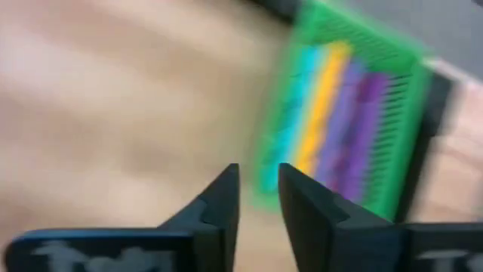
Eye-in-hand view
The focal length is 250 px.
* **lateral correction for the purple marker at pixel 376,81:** right
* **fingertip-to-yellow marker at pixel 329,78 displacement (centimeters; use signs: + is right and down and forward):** 7, -3, 12
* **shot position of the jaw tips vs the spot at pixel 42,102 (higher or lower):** lower
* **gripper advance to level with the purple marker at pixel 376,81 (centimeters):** 13
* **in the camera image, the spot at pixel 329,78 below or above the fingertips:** above
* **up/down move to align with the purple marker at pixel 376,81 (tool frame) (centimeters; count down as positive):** -2
